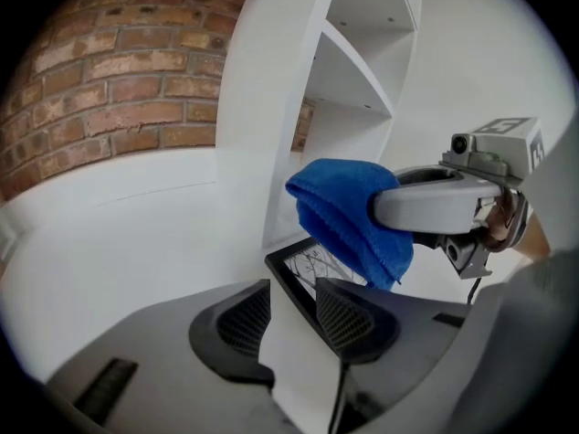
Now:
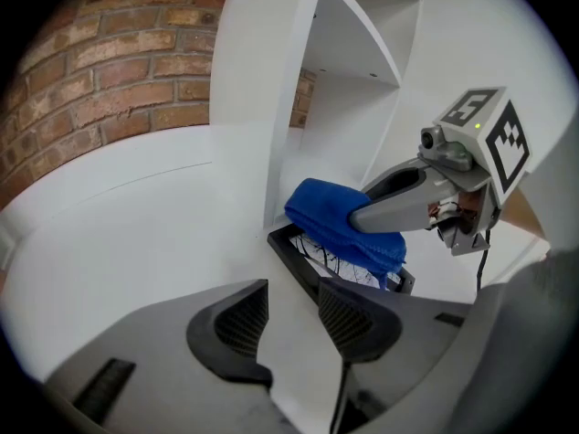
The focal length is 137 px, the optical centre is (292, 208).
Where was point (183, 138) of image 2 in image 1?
[190, 158]
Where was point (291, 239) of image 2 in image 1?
[286, 261]
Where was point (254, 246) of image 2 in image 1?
[252, 265]
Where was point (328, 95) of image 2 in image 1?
[326, 122]
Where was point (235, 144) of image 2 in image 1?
[239, 173]
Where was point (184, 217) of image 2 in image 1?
[190, 236]
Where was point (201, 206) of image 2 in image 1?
[205, 226]
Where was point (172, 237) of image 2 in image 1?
[179, 253]
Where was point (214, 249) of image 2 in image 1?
[217, 267]
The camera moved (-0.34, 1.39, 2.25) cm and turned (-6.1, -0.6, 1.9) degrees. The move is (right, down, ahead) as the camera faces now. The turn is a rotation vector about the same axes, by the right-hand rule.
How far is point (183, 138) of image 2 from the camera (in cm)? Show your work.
In image 1: (190, 158)
Lens distortion: too large to triangulate
Depth by eye ≈ 21.1 cm
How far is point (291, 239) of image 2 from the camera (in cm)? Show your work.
In image 1: (286, 261)
Lens distortion: small
Corrected for the turn = (286, 261) rotated by (6.1, 0.6, -1.9) degrees = (289, 245)
Disparity in y = 245 - 239 = 6 px, too small to triangulate
Depth by eye ≈ 14.5 cm
